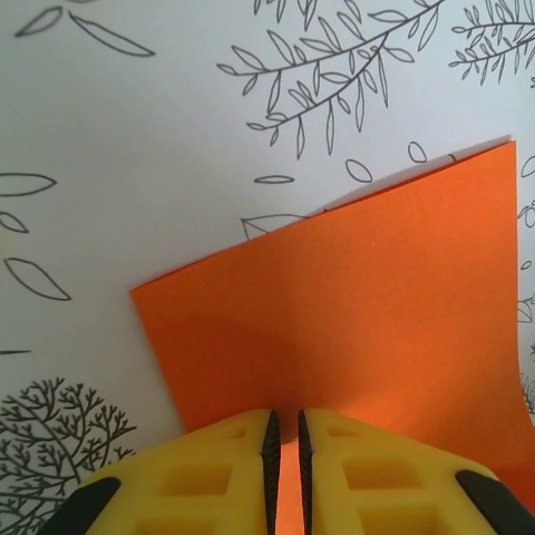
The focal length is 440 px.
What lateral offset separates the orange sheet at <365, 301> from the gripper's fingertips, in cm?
1.7 cm right
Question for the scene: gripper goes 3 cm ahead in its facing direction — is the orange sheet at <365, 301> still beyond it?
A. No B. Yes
A
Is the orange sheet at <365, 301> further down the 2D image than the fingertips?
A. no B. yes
A
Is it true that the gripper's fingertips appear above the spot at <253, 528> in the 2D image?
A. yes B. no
A
